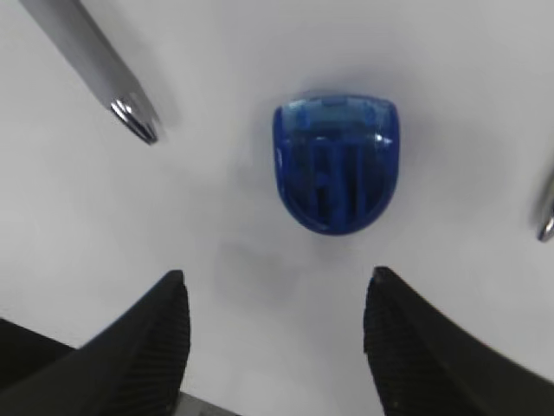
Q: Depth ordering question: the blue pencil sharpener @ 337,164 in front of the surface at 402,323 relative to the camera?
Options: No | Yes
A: No
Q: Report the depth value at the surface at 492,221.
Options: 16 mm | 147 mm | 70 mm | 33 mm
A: 147 mm
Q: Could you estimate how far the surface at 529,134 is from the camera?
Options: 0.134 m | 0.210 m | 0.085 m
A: 0.134 m
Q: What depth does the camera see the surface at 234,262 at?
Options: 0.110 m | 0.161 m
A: 0.161 m
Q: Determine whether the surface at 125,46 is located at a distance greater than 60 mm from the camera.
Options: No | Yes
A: Yes
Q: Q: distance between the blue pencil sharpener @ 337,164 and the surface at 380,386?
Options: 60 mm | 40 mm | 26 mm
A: 60 mm
